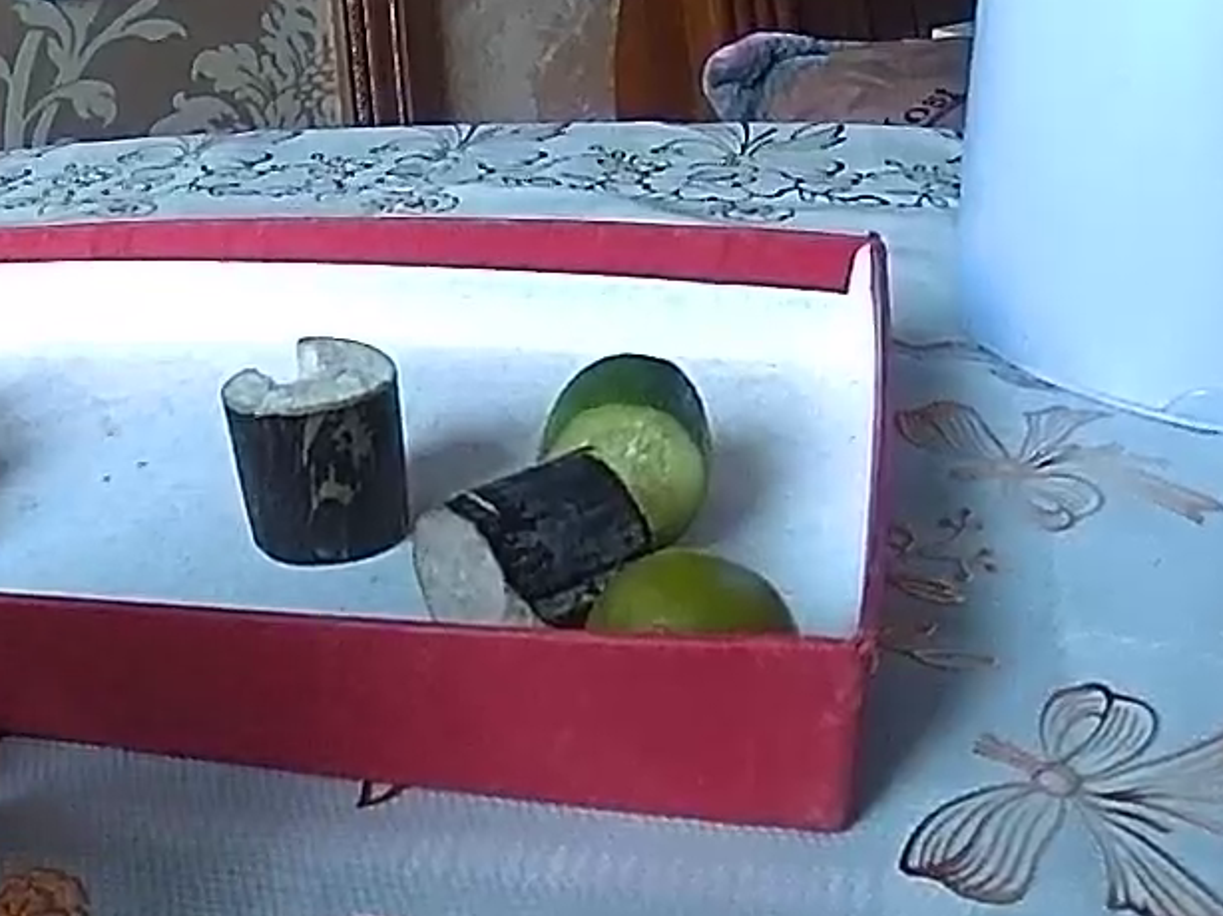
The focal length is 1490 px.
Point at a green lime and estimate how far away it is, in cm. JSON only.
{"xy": [668, 592], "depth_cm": 22.0}
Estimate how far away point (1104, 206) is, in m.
0.34
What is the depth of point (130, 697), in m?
0.24
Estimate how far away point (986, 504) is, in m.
0.30
